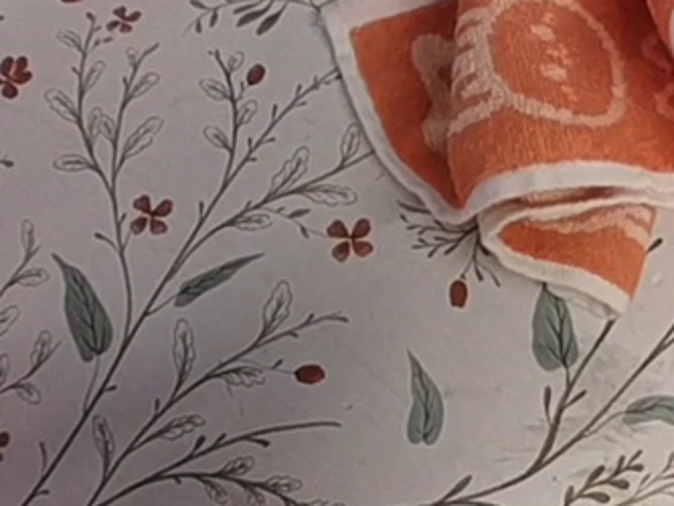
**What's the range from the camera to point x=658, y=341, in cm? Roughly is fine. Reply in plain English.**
Point x=658, y=341 appears at a camera distance of 20 cm.

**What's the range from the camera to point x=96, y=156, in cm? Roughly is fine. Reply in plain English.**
Point x=96, y=156 appears at a camera distance of 21 cm.

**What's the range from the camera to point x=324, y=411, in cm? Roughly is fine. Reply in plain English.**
Point x=324, y=411 appears at a camera distance of 19 cm.

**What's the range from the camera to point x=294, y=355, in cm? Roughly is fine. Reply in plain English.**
Point x=294, y=355 appears at a camera distance of 20 cm.

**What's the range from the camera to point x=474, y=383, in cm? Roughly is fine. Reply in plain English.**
Point x=474, y=383 appears at a camera distance of 19 cm.

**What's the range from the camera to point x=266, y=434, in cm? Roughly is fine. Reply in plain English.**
Point x=266, y=434 appears at a camera distance of 19 cm.

